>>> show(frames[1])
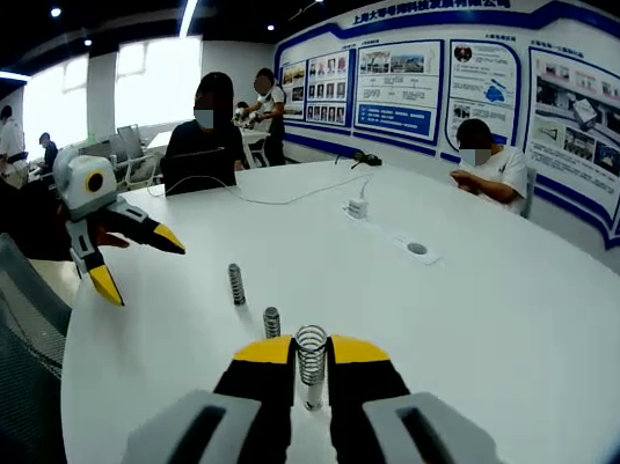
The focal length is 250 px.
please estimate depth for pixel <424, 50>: About 1.6 m.
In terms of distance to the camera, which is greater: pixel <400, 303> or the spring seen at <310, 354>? Pixel <400, 303>.
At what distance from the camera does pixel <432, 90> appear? About 1.8 m.
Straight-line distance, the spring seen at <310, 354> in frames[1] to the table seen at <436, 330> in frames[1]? About 0.2 m.
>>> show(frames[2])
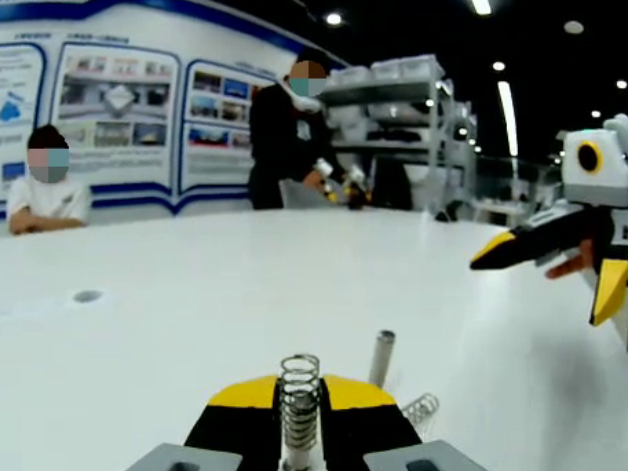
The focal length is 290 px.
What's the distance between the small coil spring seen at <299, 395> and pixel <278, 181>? About 1.3 m.
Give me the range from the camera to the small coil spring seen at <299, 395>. About 0.1 m.
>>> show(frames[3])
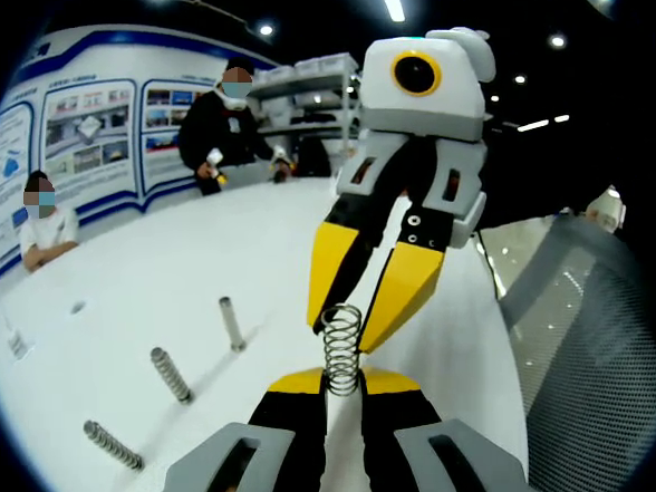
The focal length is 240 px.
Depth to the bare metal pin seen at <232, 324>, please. About 0.2 m.
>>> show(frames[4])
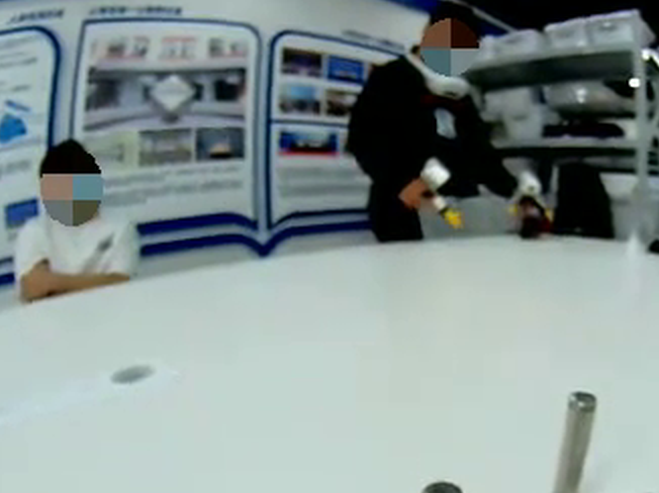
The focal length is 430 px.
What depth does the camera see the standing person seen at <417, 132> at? About 1.3 m.
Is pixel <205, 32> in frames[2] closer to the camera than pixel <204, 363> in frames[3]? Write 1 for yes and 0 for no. 0
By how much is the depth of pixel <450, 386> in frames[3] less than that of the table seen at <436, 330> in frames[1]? 0.1 m.
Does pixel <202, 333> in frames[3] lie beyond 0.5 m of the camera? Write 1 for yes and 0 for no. 0
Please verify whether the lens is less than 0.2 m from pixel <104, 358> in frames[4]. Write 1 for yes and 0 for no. 0
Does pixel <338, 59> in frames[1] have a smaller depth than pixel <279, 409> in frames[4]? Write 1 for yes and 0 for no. 0
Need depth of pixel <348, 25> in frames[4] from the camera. About 2.4 m.
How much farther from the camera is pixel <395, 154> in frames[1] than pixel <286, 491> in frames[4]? 2.2 m.
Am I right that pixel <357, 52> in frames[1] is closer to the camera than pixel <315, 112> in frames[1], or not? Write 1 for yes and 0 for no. 1
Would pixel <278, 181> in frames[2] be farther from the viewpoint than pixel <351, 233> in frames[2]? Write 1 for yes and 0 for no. 1
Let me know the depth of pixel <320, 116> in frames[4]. About 2.4 m.
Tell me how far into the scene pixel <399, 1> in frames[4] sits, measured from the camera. About 2.6 m.
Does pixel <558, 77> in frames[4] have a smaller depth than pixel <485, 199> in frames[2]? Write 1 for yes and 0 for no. 1
